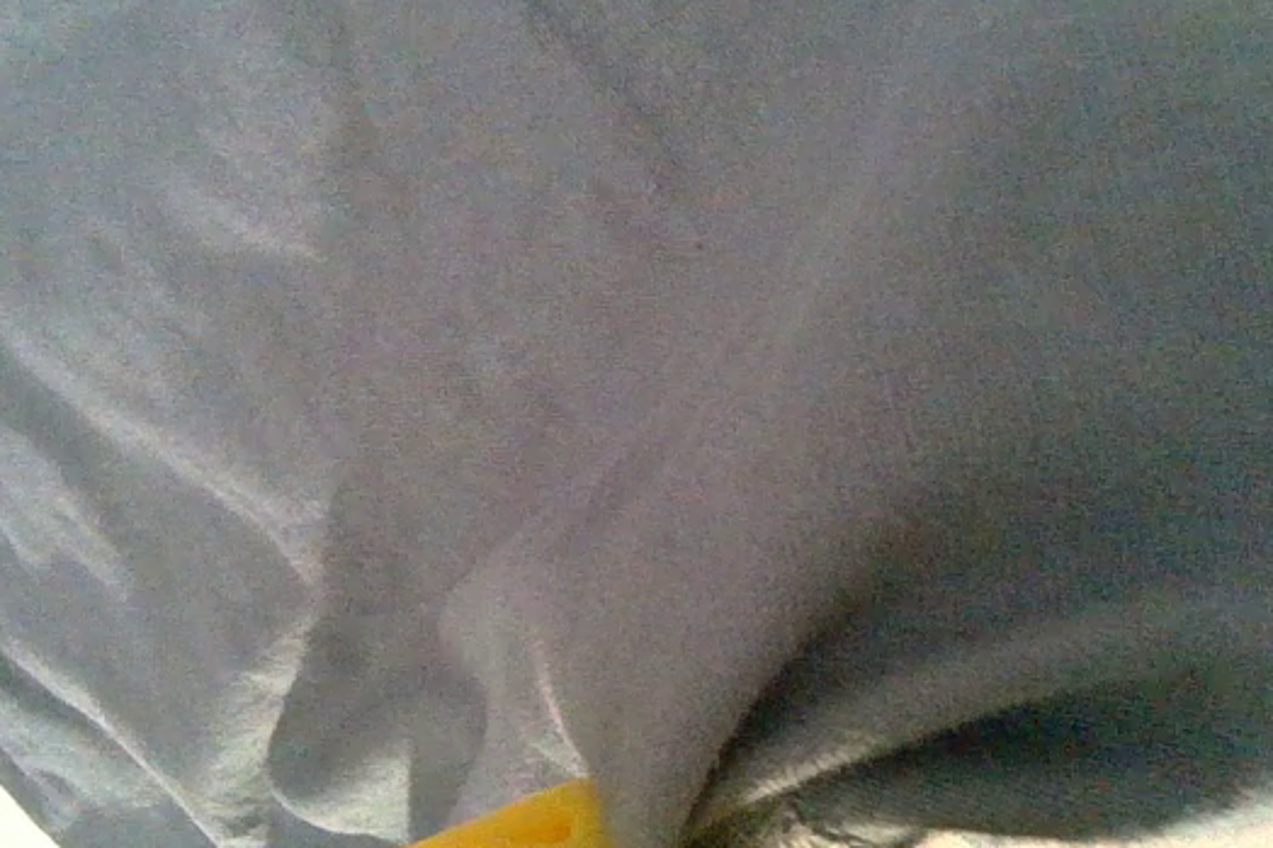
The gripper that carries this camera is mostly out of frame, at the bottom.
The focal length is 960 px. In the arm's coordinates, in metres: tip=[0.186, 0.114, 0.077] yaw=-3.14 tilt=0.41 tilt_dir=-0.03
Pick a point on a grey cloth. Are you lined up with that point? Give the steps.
Grey cloth: at (627, 200)
Spot straight below the gripper: (806, 538)
Error right in the picture ≈ -0.030 m
Error up in the picture ≈ 0.048 m
Picture right, in the arm's axes = (cos(yaw), sin(yaw)) = (cos(-3.14), sin(-3.14)) = (-1.000, -0.002)
Picture up, in the arm's axes = (-sin(yaw), cos(yaw)) = (0.002, -1.000)
Move = error right · picture right + error up · picture up = -0.030 · (-1.000, -0.002) + 0.048 · (0.002, -1.000) = (0.030, -0.048) m
Target = tip + move = (0.186, 0.114) + (0.030, -0.048) = (0.216, 0.066) m
Length of the move = √(0.030² + (-0.048)²) = 0.057 m
Lined up (within 0.02 m)? 0.057 ≥ 0.02, so no
